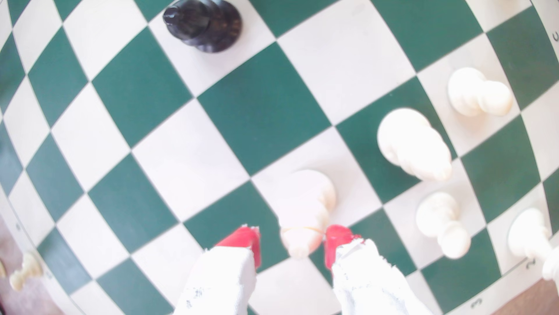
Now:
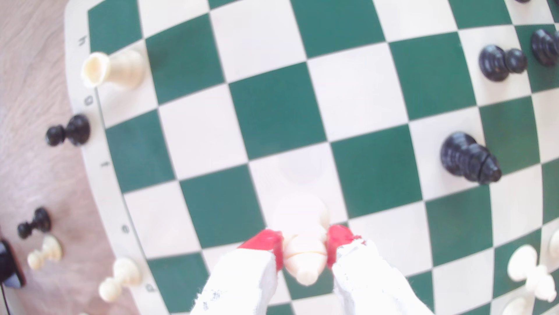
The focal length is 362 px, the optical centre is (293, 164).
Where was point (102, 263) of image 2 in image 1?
[22, 265]
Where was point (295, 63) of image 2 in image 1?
[59, 33]
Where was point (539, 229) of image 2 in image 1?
[416, 83]
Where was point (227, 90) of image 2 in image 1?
[29, 81]
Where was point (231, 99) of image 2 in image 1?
[33, 86]
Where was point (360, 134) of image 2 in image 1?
[112, 62]
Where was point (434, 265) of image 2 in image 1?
[252, 175]
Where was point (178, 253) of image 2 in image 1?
[47, 234]
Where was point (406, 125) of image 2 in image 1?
[149, 30]
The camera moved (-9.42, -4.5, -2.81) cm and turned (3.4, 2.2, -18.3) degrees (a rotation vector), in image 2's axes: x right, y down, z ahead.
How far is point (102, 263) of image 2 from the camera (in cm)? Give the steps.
In image 1: (22, 265)
Lens distortion: too large to triangulate
Estimated depth ~ 18.4 cm
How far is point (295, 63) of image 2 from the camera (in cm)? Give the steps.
In image 1: (59, 33)
Lens distortion: too large to triangulate
Estimated depth ~ 15.3 cm
